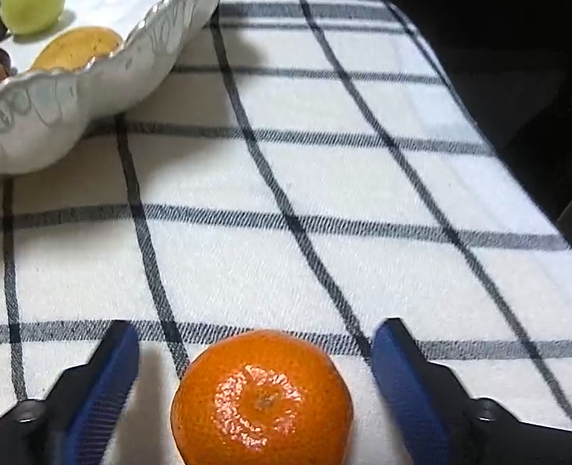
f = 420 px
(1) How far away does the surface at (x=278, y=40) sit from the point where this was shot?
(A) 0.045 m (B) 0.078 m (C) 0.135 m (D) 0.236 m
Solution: (D) 0.236 m
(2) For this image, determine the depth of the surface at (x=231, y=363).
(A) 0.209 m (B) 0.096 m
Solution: (B) 0.096 m
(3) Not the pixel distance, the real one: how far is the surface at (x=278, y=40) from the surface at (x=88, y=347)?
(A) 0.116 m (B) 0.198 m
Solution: (B) 0.198 m
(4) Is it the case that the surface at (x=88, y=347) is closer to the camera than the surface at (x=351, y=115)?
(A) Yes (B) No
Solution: (A) Yes
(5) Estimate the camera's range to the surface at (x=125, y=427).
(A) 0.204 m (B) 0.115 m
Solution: (B) 0.115 m
